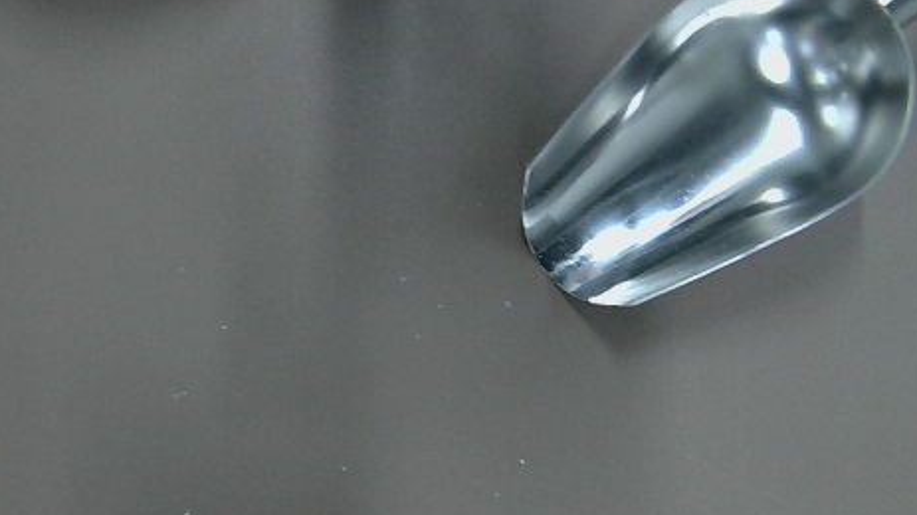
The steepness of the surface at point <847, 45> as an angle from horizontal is 55 degrees.
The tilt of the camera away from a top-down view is 12 degrees.
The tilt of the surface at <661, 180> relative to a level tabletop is 9 degrees.
